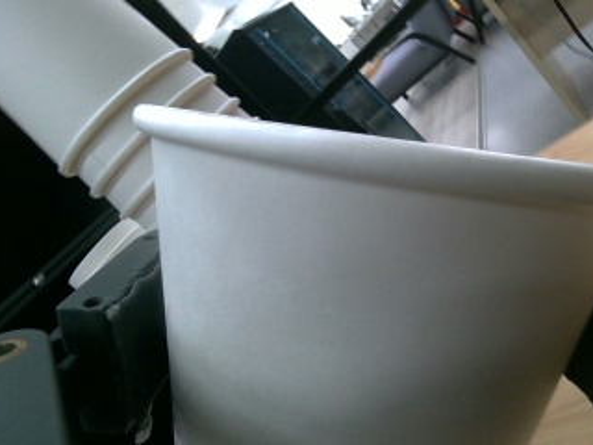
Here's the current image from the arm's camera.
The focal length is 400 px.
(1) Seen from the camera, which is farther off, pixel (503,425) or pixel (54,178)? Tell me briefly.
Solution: That's pixel (54,178).
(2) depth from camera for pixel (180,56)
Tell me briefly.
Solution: It's about 19.3 centimeters away.
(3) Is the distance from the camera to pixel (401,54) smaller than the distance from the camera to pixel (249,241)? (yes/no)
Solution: no
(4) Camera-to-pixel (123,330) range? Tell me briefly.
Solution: Around 6.7 centimeters.
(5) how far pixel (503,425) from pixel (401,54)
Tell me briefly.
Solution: I'd say 340.1 centimeters.
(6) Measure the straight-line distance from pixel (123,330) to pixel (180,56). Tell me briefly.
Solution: 16.0 centimeters or so.
